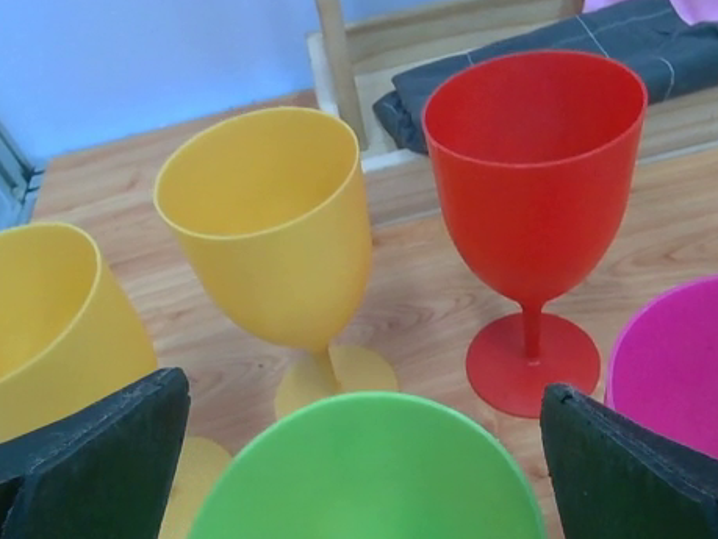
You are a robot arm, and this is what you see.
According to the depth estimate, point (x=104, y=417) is 0.107 m from the camera.
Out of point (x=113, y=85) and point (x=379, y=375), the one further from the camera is point (x=113, y=85).
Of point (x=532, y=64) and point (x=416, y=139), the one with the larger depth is point (x=416, y=139).
